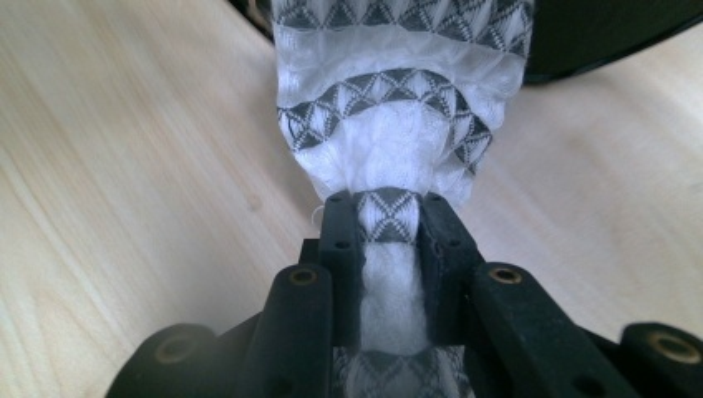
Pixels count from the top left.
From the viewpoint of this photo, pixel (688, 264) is 5.0 in away.
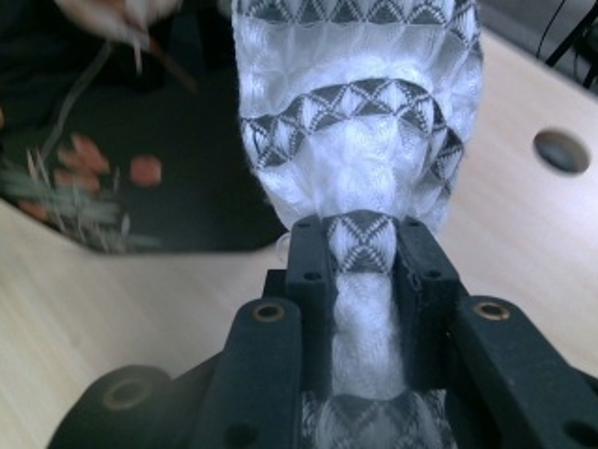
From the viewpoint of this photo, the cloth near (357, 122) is 3.9 in away.
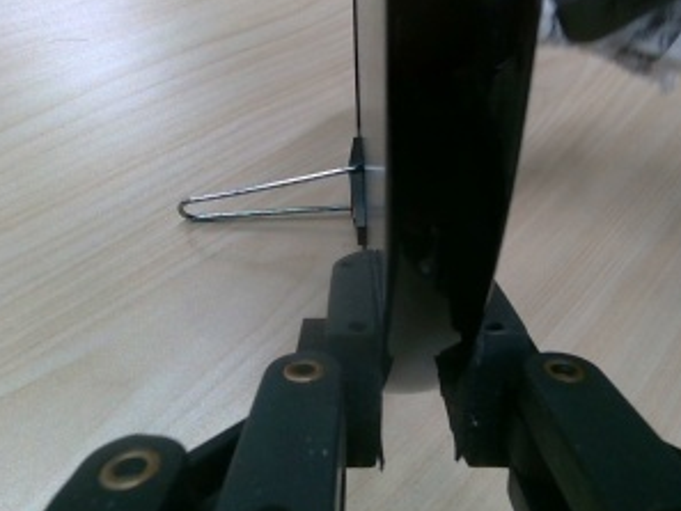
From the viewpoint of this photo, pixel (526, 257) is 8.6 in away.
